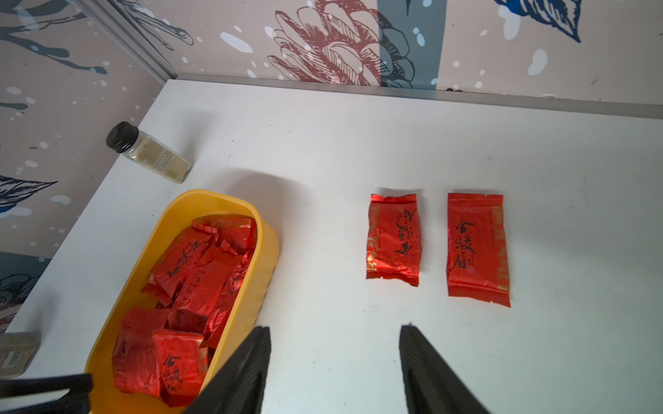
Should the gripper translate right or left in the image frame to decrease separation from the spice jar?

left

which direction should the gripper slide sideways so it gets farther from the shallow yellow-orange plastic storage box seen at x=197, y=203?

right

